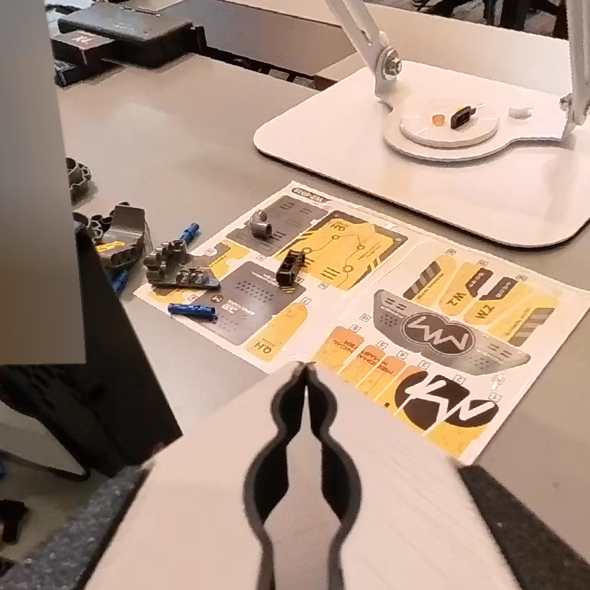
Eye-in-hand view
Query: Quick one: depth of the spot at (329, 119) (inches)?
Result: 16.3 inches
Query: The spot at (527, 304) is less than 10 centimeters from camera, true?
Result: no
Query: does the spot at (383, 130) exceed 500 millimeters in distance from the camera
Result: no
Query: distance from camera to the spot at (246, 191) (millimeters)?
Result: 357 millimeters
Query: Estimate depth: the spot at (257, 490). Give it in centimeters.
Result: 8.9 centimeters
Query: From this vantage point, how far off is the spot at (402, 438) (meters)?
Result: 0.100 meters
